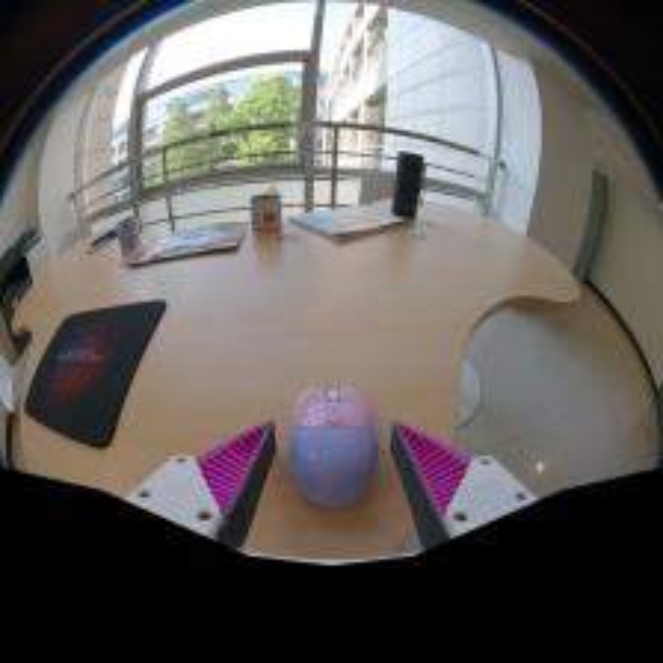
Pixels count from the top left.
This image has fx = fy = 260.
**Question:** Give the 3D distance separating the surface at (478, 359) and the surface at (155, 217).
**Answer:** I'd say 2650 millimeters.

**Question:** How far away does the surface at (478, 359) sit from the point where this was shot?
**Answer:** It's roughly 1383 millimeters from the lens.

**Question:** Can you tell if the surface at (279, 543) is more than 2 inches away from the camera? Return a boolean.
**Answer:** true

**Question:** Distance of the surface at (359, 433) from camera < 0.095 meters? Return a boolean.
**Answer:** false

